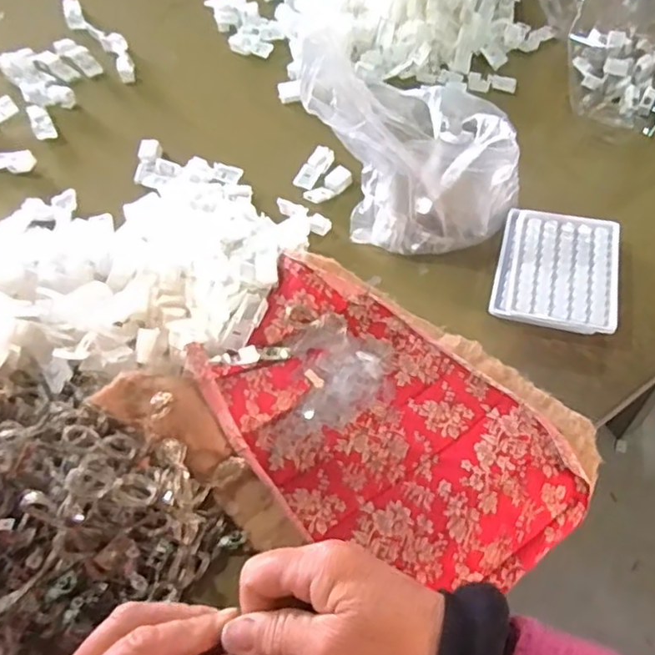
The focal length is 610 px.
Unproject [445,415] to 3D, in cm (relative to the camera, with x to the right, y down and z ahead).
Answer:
(9.5, 7.0, 46.7)

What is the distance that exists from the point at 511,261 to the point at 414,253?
0.091 metres

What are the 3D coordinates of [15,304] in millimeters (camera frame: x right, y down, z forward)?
(-229, -14, 506)

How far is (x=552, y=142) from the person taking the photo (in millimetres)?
645

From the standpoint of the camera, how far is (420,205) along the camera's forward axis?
588 mm

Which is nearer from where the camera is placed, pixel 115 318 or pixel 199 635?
pixel 199 635

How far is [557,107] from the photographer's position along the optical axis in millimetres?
683

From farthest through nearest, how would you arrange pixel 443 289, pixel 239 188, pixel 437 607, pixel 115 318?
pixel 239 188
pixel 443 289
pixel 115 318
pixel 437 607

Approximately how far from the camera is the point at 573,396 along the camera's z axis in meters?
0.472

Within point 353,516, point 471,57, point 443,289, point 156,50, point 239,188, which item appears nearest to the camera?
point 353,516

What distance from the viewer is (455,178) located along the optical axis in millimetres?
502

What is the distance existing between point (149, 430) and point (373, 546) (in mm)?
176

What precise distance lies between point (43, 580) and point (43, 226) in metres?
0.352

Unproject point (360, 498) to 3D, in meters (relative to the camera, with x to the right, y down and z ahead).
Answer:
(0.026, 0.125, 0.436)

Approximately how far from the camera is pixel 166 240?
0.568 metres

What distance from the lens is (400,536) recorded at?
0.417 meters

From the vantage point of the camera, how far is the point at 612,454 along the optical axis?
1151 millimetres

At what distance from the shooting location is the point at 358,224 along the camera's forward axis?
582 mm

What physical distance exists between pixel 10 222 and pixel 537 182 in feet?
1.652

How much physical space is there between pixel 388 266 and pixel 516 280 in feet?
0.401

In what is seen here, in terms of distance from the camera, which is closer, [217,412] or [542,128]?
[217,412]

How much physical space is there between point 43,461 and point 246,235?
25.3 centimetres

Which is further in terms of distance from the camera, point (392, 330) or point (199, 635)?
point (392, 330)
